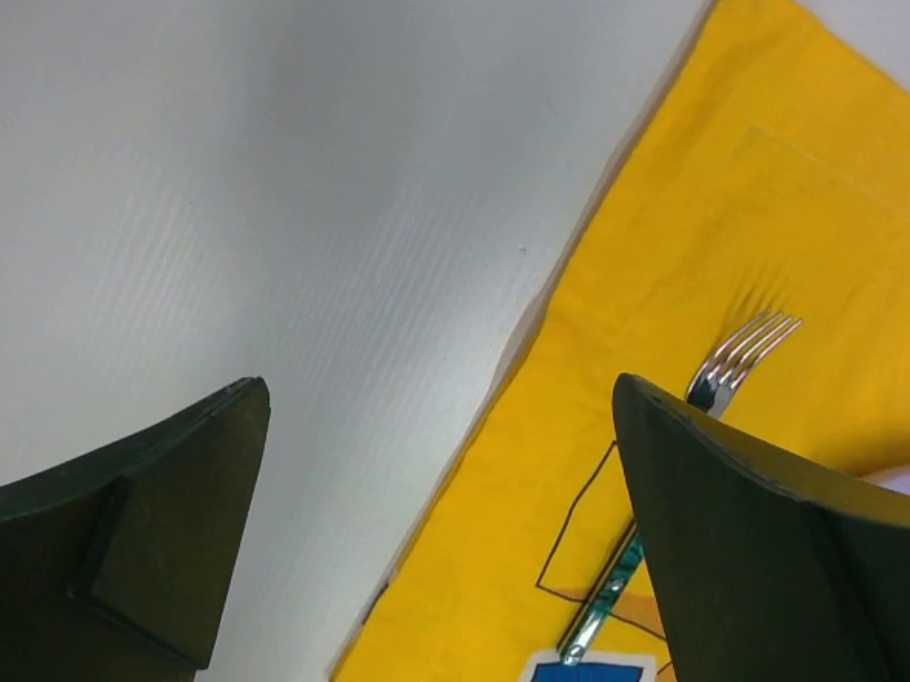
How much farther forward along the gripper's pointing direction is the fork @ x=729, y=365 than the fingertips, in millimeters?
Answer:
roughly 86 millimeters
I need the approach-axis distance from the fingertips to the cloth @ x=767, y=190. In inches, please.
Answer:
roughly 5.3 inches
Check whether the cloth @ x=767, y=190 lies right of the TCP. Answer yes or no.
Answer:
yes
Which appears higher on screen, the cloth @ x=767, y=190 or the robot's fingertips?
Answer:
the cloth @ x=767, y=190
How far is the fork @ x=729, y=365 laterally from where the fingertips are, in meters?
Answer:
0.140 meters to the right
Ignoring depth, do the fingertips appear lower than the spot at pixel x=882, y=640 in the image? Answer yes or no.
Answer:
no
